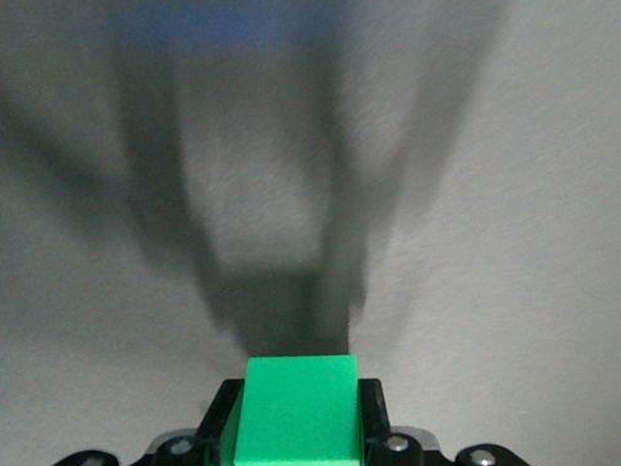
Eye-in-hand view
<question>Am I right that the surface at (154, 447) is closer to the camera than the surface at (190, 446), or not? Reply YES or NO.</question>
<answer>NO</answer>
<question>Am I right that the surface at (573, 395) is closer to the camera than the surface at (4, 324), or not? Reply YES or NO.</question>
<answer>NO</answer>
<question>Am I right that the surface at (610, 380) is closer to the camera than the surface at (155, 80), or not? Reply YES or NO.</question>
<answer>NO</answer>
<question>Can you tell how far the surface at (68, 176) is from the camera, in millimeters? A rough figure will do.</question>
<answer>~135 millimetres</answer>
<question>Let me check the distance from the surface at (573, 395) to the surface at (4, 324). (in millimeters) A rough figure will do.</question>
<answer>~218 millimetres</answer>
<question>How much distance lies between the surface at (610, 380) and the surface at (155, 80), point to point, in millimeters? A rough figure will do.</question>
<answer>~199 millimetres</answer>
